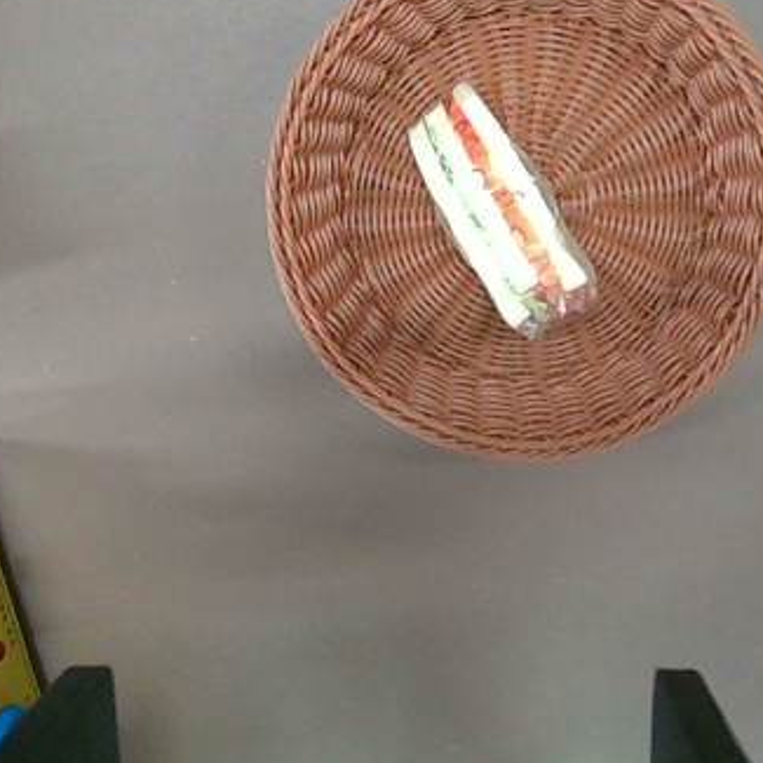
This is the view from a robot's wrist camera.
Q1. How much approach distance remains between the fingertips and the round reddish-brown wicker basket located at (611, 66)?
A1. Approximately 15.3in.

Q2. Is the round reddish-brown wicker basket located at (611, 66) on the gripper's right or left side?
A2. It's right for the round reddish-brown wicker basket located at (611, 66).

